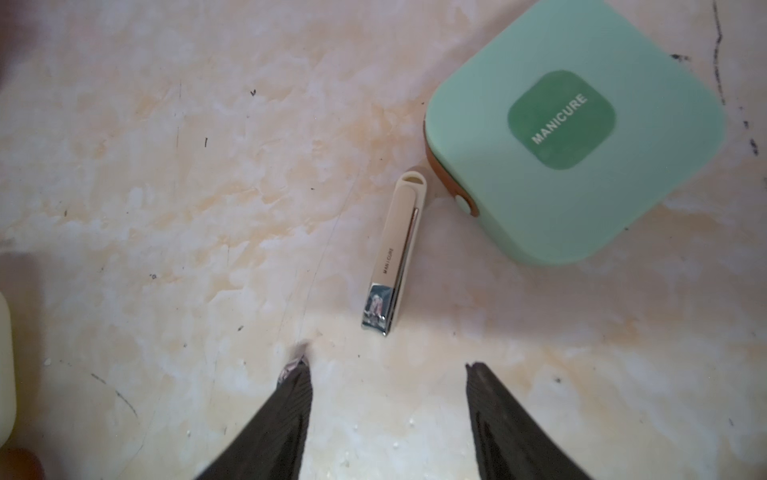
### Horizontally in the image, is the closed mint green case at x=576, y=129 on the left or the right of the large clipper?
right

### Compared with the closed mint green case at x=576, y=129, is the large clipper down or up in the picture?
down

